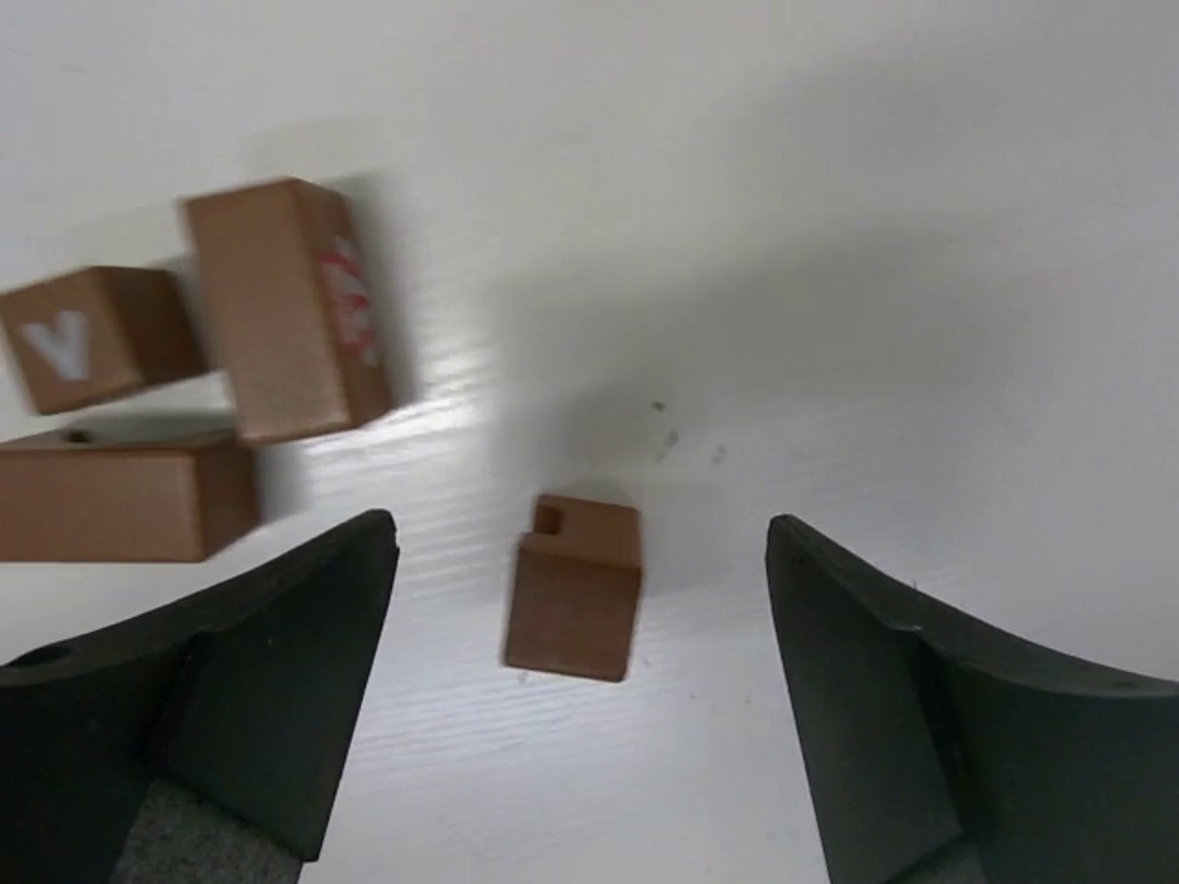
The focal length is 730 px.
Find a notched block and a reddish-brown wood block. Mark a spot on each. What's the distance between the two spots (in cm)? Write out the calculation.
Notched block: pixel (161, 488), depth ~ 17.8 cm
Reddish-brown wood block: pixel (579, 560), depth ~ 16.3 cm
Gap across the image ~ 10.6 cm
Depth gap = 17.8 - 16.3 = 1.5 cm
Straight-line distance = sqrt(gap across the image**2 + depth gap**2) = sqrt(10.6**2 + 1.5**2) = 10.7 cm
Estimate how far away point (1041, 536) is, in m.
0.203
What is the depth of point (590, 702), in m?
0.218
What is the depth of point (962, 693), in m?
0.066
